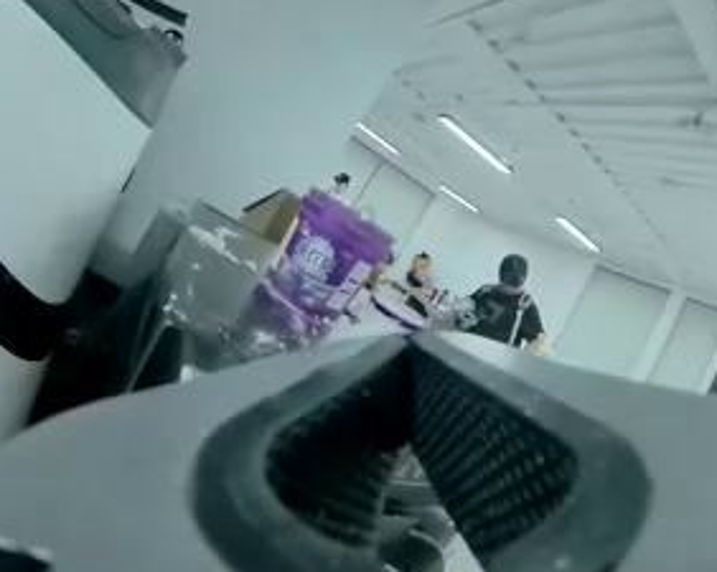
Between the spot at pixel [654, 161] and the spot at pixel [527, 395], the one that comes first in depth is the spot at pixel [527, 395].
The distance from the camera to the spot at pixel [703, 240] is 321 cm.
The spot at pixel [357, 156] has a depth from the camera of 586 cm.
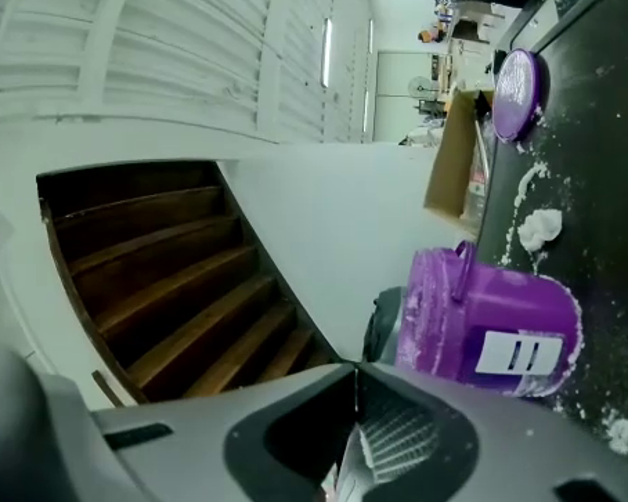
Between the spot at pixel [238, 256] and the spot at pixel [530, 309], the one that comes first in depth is the spot at pixel [530, 309].
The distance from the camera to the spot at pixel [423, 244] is 124 cm.
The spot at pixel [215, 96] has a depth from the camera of 155 cm.
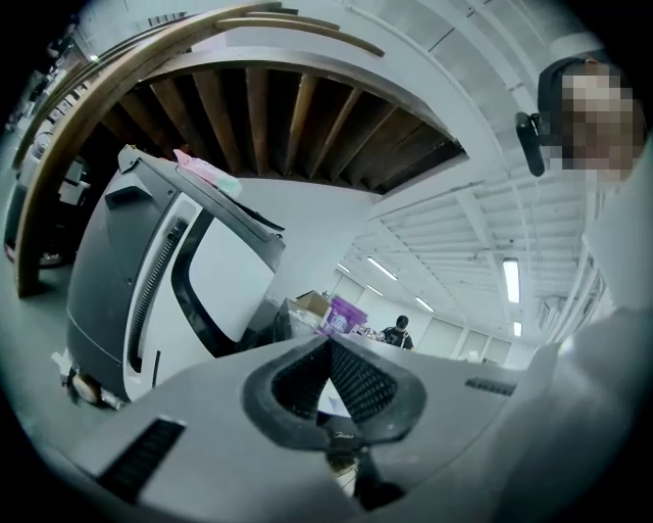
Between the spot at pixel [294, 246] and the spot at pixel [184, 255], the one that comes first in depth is the spot at pixel [184, 255].
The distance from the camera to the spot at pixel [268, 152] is 125 cm.
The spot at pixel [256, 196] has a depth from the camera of 150 cm.
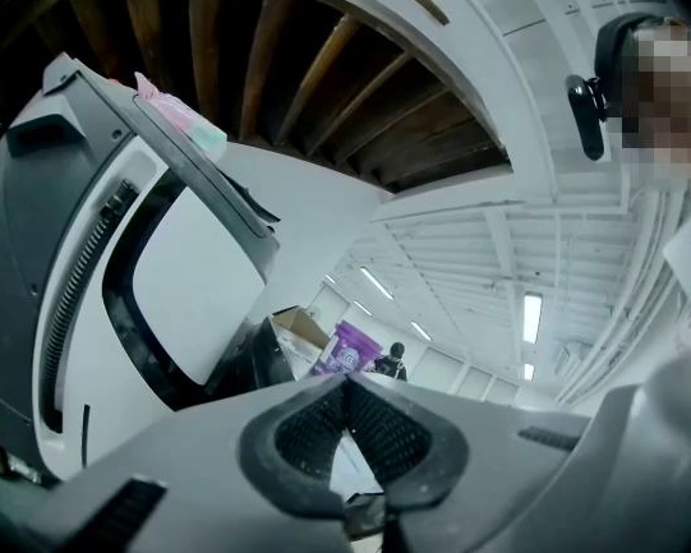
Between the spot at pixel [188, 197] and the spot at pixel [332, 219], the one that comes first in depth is the spot at pixel [188, 197].
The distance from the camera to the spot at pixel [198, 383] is 33 cm.
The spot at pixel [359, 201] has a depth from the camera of 187 cm.
